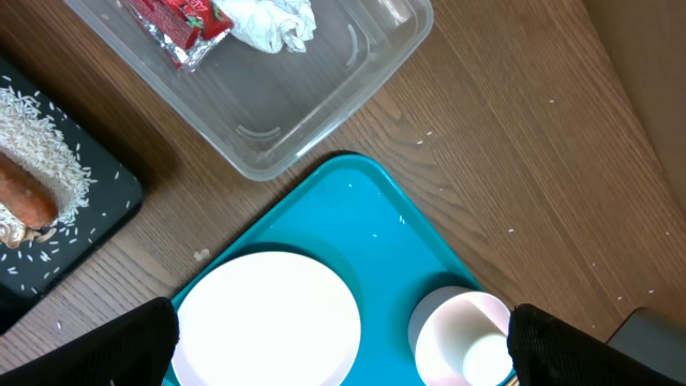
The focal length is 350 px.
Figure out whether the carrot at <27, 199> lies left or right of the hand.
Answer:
Left.
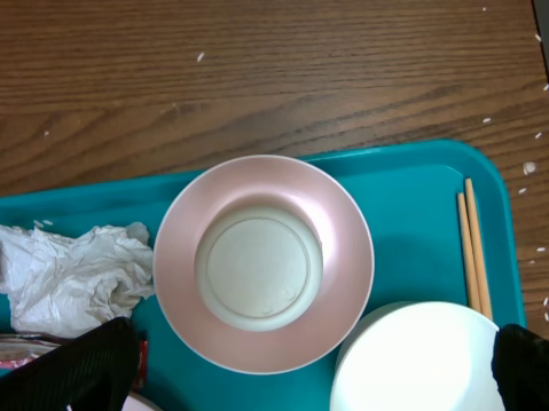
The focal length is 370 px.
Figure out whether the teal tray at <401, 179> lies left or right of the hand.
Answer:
Right.
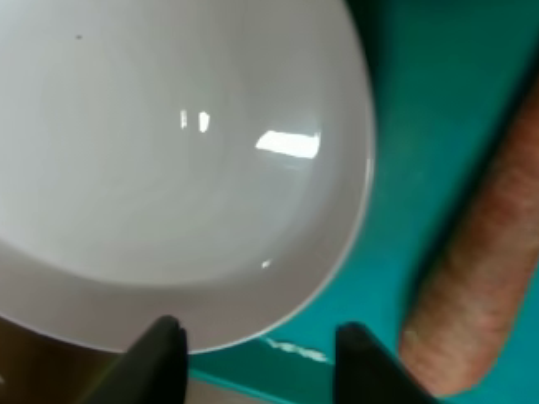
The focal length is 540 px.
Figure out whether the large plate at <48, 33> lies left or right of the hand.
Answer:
Left.
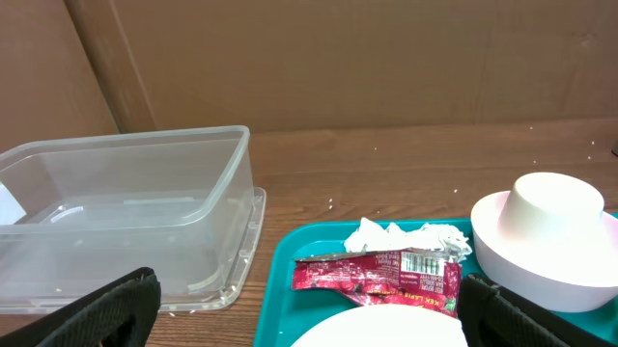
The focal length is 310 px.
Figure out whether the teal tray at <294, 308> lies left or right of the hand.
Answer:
Left.
